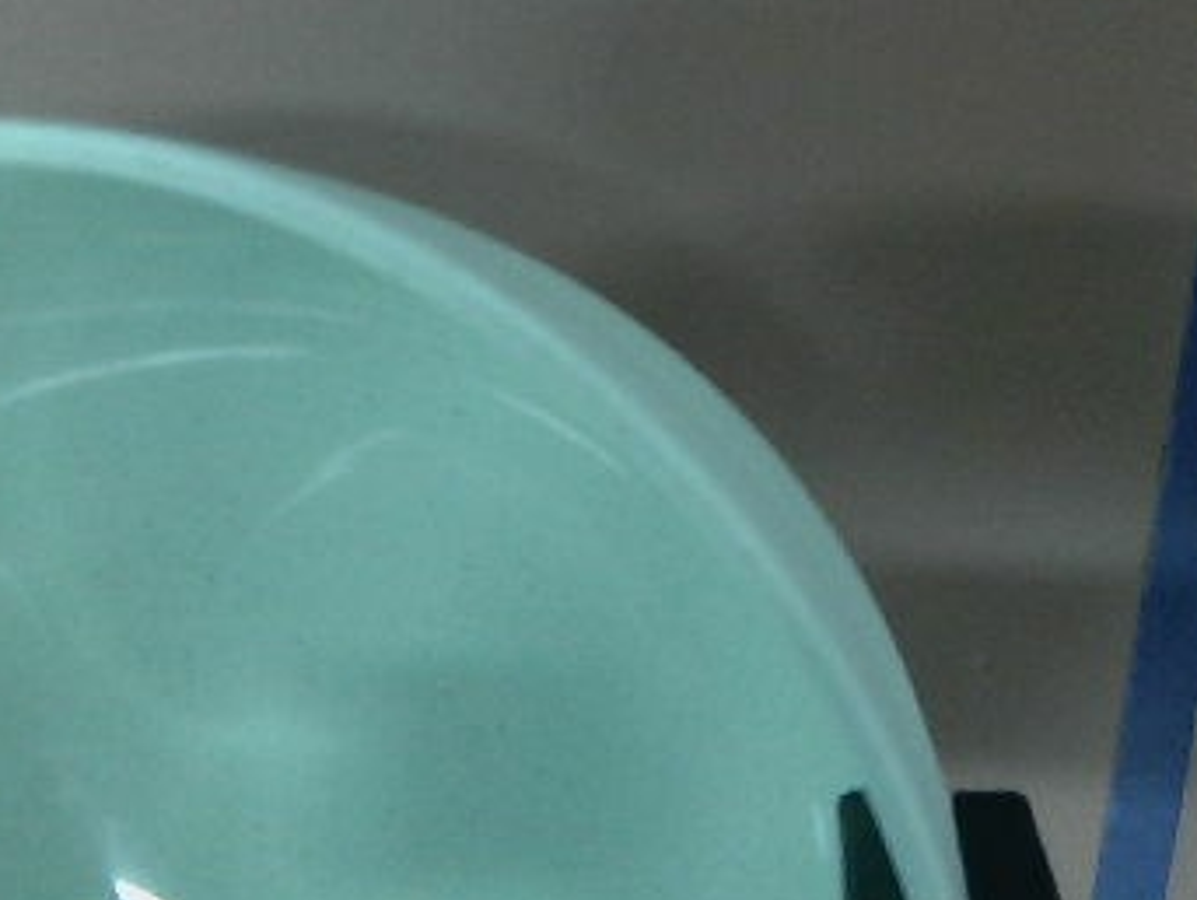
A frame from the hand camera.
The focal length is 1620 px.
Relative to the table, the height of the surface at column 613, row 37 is 0.000 m.
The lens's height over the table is 0.201 m.
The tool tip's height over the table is 0.049 m.
